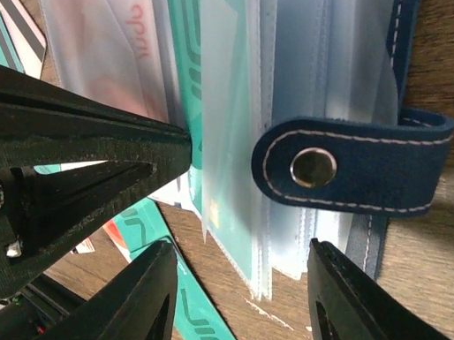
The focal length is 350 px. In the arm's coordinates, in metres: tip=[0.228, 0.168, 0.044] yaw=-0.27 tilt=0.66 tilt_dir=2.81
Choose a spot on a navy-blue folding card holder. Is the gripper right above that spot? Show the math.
Navy-blue folding card holder: pixel (389, 170)
Where the gripper would land: (255, 249)
Offset right in the picture ≈ 0.031 m
Offset up in the picture ≈ 0.034 m
Picture right, in the arm's axes = (cos(yaw), sin(yaw)) = (cos(-0.27), sin(-0.27)) = (0.964, -0.267)
Picture up, in the arm's axes = (-sin(yaw), cos(yaw)) = (0.267, 0.964)
Move = offset right × picture right + offset up × picture up = 0.031 × (0.964, -0.267) + 0.034 × (0.267, 0.964) = (0.039, 0.024) m
New position = tip + move = (0.228, 0.168) + (0.039, 0.024) = (0.267, 0.192) m
Distance to move = √(0.039² + 0.024²) = 0.046 m
Lined up (within 0.02 m)? 0.046 ≥ 0.02, so no
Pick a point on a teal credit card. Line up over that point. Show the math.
Teal credit card: pixel (201, 327)
Where the gripper would land: (255, 249)
Offset right in the picture ≈ -0.056 m
Offset up in the picture ≈ -0.107 m
Picture right, in the arm's axes = (cos(yaw), sin(yaw)) = (cos(-0.27), sin(-0.27)) = (0.964, -0.267)
Picture up, in the arm's axes = (-sin(yaw), cos(yaw)) = (0.267, 0.964)
Move = offset right × picture right + offset up × picture up = -0.056 × (0.964, -0.267) + (-0.107) × (0.267, 0.964) = (-0.083, -0.088) m
New position = tip + move = (0.228, 0.168) + (-0.083, -0.088) = (0.145, 0.080) m
Distance to move = √((-0.083)² + (-0.088)²) = 0.121 m
Lined up before the move (within 0.02 m)? 0.121 ≥ 0.02, so no
